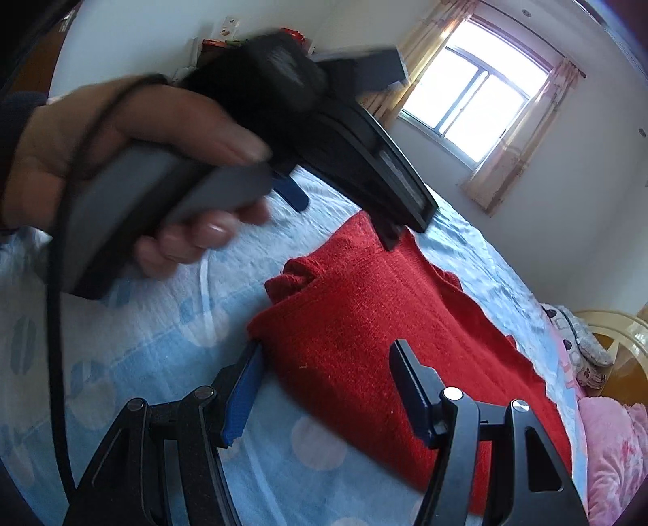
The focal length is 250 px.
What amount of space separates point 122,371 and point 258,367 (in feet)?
0.203

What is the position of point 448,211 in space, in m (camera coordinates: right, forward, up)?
(0.489, 0.891, 0.270)

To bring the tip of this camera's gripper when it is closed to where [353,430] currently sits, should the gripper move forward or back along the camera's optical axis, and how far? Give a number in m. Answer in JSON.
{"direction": "back", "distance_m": 0.029}

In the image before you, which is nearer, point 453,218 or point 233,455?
point 233,455

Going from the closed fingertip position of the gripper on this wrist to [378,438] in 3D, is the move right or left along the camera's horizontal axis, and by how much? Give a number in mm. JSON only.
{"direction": "right", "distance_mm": 23}

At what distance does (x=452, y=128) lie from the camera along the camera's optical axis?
5.449ft

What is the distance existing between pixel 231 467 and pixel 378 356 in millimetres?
90

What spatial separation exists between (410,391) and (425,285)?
156mm

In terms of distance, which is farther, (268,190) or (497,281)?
(497,281)

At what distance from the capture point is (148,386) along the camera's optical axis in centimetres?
7.4

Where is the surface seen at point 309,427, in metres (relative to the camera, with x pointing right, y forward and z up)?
(-0.008, 0.098, -0.067)

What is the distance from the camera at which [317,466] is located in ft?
0.278

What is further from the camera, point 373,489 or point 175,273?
point 175,273

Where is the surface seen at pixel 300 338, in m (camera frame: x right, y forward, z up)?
(-0.012, 0.113, -0.028)

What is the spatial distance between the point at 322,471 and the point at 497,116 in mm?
2470

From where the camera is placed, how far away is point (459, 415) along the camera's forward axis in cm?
6.0

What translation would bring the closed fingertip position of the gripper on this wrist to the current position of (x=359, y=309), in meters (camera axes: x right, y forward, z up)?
(0.017, 0.011, 0.019)

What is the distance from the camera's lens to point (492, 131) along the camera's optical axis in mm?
1494

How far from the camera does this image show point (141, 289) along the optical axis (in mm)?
99

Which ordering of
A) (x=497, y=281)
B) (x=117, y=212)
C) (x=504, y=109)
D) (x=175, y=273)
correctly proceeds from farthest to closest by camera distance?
1. (x=504, y=109)
2. (x=497, y=281)
3. (x=175, y=273)
4. (x=117, y=212)

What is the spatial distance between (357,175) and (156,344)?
11.6 centimetres

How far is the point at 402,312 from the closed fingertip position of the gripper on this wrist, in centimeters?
6.2

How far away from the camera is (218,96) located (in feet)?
0.209

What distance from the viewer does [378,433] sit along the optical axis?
9.9cm

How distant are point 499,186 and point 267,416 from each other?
2.091 metres

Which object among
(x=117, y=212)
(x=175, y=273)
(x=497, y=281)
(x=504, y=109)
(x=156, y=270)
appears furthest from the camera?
(x=504, y=109)

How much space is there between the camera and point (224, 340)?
0.355ft
